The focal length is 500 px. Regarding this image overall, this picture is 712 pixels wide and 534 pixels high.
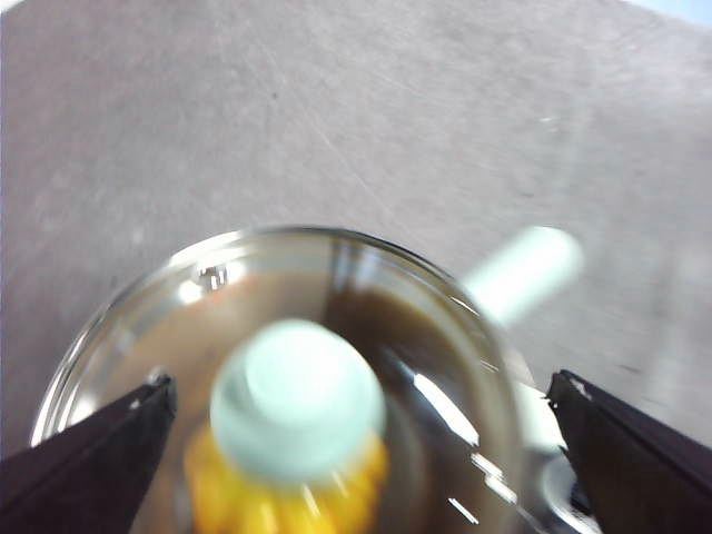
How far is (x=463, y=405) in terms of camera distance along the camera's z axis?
0.185m

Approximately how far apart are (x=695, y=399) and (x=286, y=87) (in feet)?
1.356

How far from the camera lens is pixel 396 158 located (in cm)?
43.7

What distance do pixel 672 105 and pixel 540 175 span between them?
0.193 meters

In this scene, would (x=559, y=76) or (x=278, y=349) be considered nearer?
(x=278, y=349)

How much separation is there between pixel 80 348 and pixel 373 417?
0.321 feet

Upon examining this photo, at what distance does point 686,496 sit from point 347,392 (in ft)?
0.270

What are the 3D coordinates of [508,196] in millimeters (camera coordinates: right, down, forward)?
(121, -60, 425)

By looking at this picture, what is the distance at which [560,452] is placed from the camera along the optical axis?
0.245m

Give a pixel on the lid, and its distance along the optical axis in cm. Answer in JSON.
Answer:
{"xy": [423, 378], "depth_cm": 19.4}

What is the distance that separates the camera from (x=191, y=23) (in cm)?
51.3

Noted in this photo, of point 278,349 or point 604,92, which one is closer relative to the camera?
point 278,349

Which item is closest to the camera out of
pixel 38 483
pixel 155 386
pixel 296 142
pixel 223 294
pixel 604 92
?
pixel 38 483

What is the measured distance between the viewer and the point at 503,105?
0.489 meters

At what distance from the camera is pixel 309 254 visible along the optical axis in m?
0.206

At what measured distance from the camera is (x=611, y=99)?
50.9cm

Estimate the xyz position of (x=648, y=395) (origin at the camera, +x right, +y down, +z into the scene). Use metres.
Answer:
(0.189, 0.085, 0.338)

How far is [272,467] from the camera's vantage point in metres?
0.138
